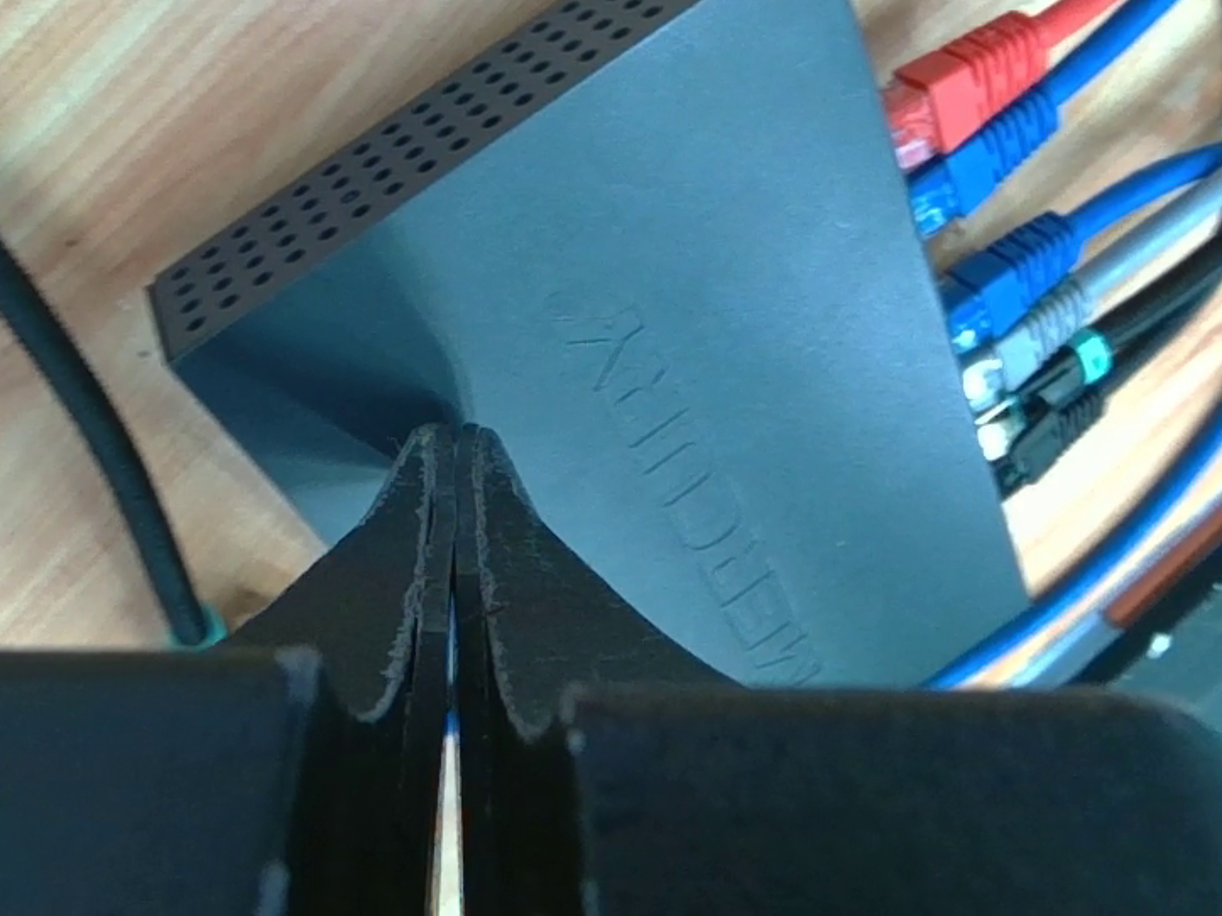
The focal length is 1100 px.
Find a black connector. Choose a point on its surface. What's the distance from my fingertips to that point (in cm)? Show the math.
Where the fingertips would meet: at (454, 458), depth ≈ 14.9 cm
Black connector: at (1063, 423), depth ≈ 21.3 cm
Forward = object depth - fingertip depth = 21.3 - 14.9 = 6.4 cm
Right of the fingertips ≈ 11.9 cm
Down from the fingertips ≈ 0.2 cm
Total distance = √(forward² + right² + down²) = √(6.4² + 11.9² + 0.2²) = 13.5 cm
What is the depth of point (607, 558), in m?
0.175
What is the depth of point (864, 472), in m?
0.188
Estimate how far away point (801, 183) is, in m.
0.154
